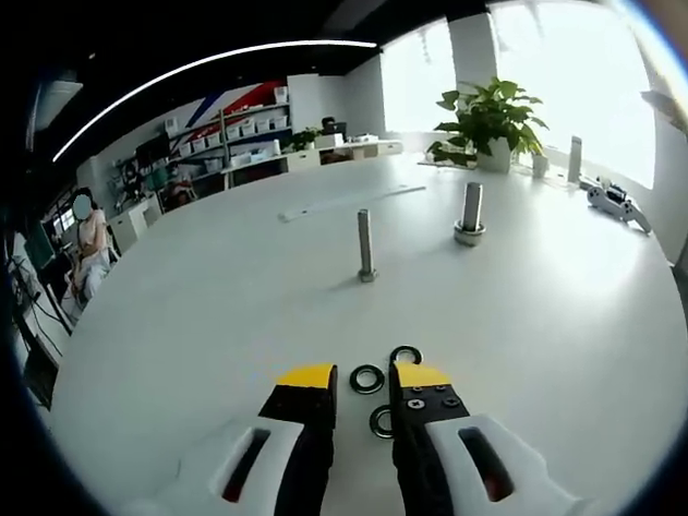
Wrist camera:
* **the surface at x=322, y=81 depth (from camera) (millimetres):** 3674
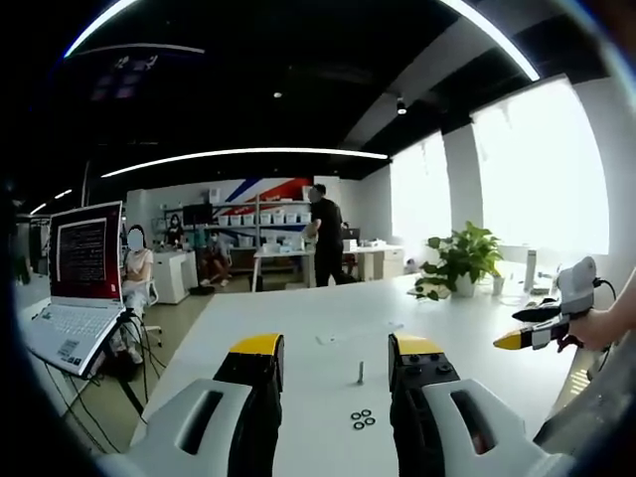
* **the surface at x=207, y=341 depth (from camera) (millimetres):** 502
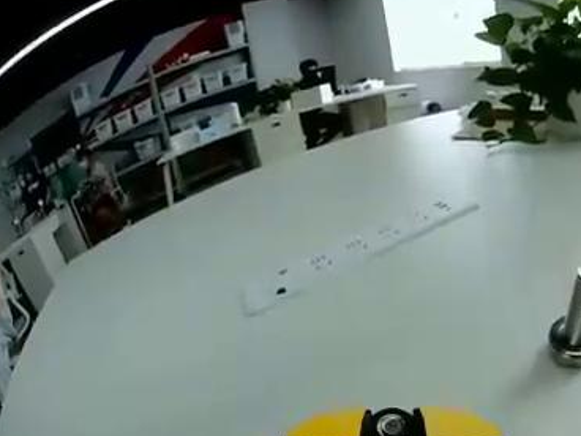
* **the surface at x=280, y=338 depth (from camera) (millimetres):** 254
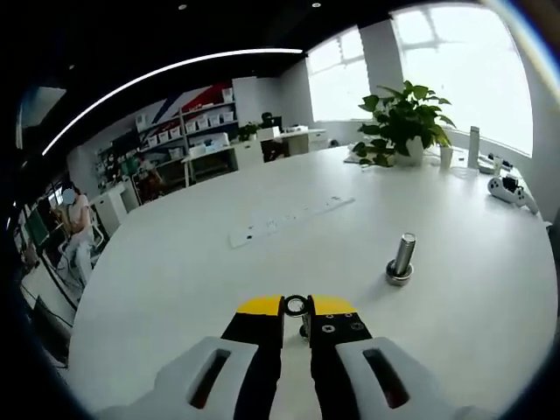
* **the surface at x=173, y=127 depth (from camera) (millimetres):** 3833
